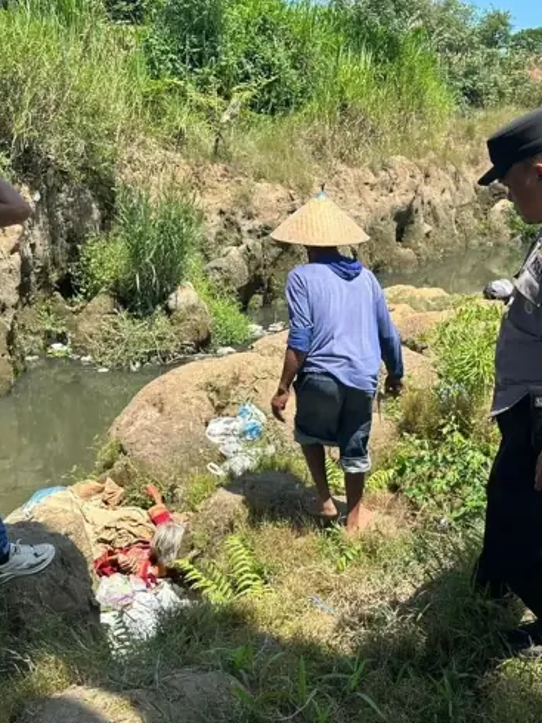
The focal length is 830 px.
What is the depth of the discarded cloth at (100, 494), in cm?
562.9
